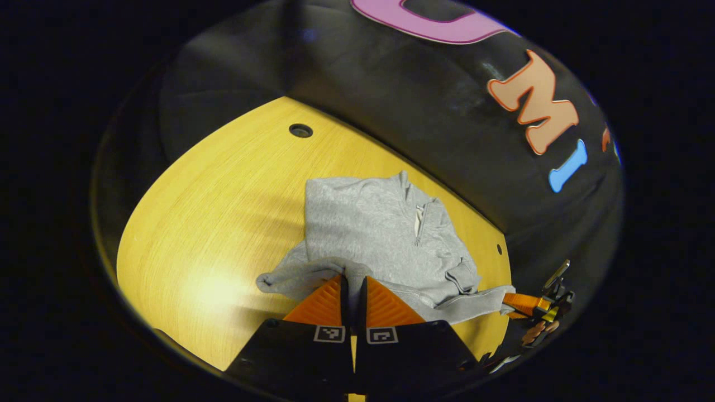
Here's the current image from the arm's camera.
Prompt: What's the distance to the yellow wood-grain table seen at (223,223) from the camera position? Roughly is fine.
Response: About 18 centimeters

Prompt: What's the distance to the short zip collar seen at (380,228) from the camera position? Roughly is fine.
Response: About 29 centimeters

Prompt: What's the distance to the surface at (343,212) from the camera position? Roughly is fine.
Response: About 27 centimeters

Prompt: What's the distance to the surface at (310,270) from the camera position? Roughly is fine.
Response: About 17 centimeters

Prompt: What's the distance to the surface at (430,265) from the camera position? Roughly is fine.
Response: About 29 centimeters

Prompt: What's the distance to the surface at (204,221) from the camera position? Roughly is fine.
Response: About 17 centimeters

